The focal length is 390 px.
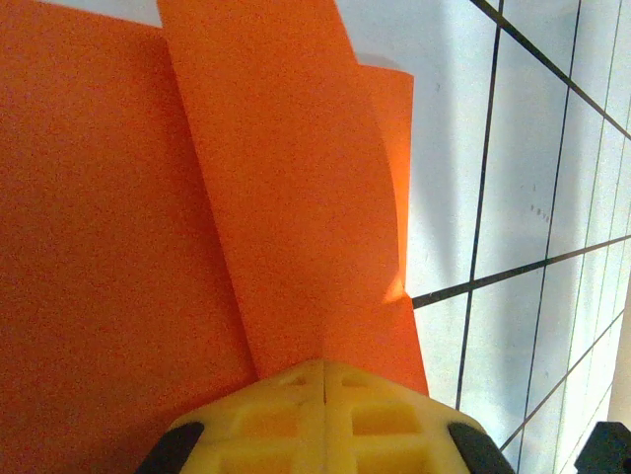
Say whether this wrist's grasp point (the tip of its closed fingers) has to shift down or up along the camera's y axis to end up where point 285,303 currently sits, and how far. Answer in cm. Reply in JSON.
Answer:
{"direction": "up", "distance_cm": 2.1}

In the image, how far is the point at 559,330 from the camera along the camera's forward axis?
0.883 ft

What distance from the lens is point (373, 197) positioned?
0.093 m

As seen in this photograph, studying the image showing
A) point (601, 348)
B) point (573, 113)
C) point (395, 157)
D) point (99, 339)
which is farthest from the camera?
point (601, 348)

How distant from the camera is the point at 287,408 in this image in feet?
0.234

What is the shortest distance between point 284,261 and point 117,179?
0.111 feet

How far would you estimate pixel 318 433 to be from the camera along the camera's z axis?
2.44 inches

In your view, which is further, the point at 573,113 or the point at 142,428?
the point at 573,113

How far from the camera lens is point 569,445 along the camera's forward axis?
1.161 feet

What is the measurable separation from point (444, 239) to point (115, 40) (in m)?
0.111

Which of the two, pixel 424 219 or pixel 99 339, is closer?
pixel 99 339

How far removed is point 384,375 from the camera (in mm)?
110

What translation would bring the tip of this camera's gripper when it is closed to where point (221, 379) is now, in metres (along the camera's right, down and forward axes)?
(-0.020, -0.006, -0.017)

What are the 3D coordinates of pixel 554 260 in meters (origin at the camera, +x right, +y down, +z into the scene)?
(0.148, 0.013, 0.238)

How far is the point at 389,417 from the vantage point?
2.85 inches

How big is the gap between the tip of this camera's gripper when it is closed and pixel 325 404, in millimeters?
24

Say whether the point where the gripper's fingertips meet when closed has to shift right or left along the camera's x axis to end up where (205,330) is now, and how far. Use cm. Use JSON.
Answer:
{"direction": "left", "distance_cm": 2.2}

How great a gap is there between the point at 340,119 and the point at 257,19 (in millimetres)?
26

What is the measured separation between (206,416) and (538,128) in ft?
0.636

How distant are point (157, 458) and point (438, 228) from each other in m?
0.104

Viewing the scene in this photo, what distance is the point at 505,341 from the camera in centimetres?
19.3

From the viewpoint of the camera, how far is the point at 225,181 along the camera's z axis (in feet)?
0.224

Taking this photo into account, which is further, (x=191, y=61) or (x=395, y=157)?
(x=395, y=157)

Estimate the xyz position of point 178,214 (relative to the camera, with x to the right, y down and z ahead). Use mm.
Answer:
(-23, -4, 66)

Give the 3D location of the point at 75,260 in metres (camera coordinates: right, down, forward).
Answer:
(-0.035, 0.003, 0.056)

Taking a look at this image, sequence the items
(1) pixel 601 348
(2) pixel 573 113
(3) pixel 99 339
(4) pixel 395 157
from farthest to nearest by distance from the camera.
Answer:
(1) pixel 601 348, (2) pixel 573 113, (4) pixel 395 157, (3) pixel 99 339
